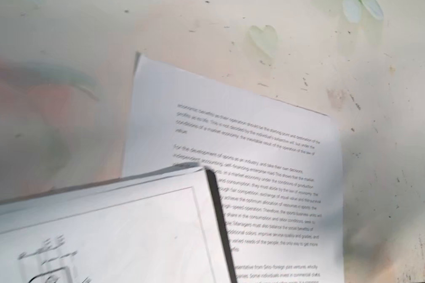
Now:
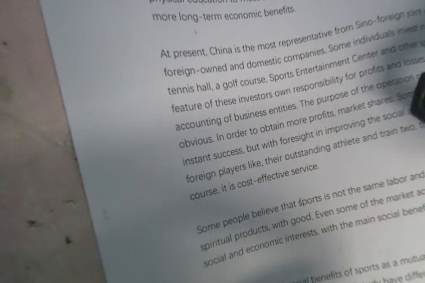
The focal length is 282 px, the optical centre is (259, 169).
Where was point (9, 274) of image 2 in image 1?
out of view
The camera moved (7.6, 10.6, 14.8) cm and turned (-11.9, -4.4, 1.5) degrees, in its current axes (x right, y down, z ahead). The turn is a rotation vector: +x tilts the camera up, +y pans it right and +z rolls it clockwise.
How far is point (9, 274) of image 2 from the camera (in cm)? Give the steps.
Match in image 1: out of view, so can't triangulate
Estimated depth: about 8.4 cm
